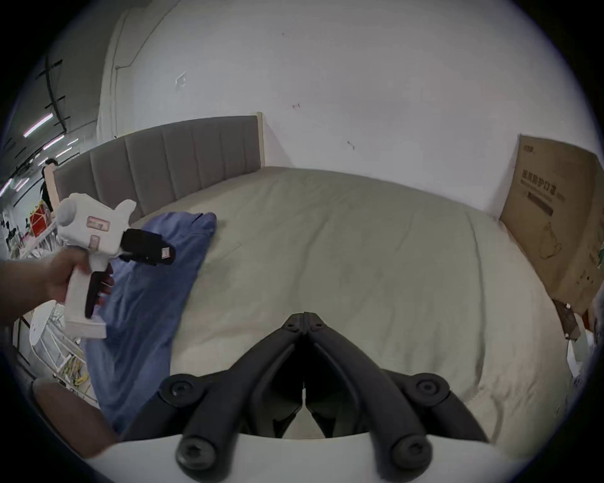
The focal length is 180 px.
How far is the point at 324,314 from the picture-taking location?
0.759ft

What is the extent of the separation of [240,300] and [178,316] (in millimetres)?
106

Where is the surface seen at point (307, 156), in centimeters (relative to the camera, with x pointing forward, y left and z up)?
(99.4, -3.3, 51.5)

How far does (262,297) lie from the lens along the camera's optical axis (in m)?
0.257

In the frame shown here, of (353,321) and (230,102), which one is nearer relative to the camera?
(353,321)

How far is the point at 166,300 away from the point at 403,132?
1056mm

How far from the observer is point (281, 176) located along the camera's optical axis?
0.858 metres

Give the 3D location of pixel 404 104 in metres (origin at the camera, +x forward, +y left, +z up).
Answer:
(0.591, -0.490, 0.655)

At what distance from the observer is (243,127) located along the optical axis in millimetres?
879

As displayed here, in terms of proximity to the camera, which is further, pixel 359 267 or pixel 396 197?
pixel 396 197

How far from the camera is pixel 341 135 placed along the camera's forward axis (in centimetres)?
83.4

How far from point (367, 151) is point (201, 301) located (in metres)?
0.949

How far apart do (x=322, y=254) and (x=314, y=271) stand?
5.2 centimetres

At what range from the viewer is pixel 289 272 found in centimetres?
30.2

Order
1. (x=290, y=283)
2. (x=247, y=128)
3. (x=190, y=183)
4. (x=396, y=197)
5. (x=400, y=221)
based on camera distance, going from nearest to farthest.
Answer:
(x=290, y=283), (x=400, y=221), (x=396, y=197), (x=190, y=183), (x=247, y=128)

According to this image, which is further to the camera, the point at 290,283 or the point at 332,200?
the point at 332,200

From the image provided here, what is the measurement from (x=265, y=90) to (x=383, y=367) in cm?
135.0

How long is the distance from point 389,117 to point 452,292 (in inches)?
32.79

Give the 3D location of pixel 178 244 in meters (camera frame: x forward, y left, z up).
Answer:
(0.345, 0.282, -0.005)

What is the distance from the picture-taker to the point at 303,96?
79.2 cm

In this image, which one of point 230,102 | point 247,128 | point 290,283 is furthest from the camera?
point 230,102

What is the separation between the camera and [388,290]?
0.854ft

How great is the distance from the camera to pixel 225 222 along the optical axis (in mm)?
464
